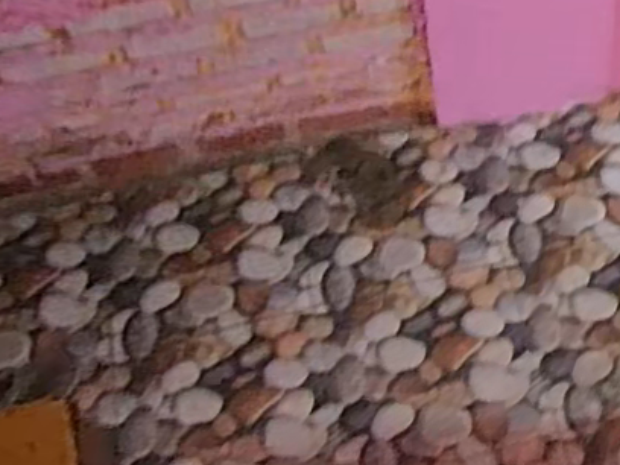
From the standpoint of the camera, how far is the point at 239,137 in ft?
6.72

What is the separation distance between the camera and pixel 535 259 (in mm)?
1822

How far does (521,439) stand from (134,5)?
3.527 ft

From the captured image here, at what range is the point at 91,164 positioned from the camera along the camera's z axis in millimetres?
2078

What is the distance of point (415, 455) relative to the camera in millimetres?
1612

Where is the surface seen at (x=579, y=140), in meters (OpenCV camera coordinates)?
(0.627, -0.222, 1.966)

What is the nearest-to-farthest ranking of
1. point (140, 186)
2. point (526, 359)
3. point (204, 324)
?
point (526, 359) → point (204, 324) → point (140, 186)

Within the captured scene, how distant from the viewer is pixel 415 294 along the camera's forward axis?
1826 millimetres

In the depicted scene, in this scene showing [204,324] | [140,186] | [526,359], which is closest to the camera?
[526,359]

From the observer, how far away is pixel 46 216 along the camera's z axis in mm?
2191

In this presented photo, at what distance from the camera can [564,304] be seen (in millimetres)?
1690

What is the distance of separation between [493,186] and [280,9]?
564mm

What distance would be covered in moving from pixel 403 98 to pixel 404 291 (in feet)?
1.48

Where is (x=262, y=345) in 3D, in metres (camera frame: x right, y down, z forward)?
(-0.091, 0.237, 1.837)

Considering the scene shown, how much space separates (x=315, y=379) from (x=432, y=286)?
0.31 meters

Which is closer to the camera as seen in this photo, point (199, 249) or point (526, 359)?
point (526, 359)

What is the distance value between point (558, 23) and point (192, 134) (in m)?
0.83

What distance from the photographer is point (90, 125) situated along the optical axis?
201.6cm

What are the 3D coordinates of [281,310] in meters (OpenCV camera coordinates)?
(-0.051, 0.167, 1.862)

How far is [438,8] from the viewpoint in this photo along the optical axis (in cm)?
180.9

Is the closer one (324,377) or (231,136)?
(324,377)

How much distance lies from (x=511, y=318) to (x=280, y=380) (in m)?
0.49
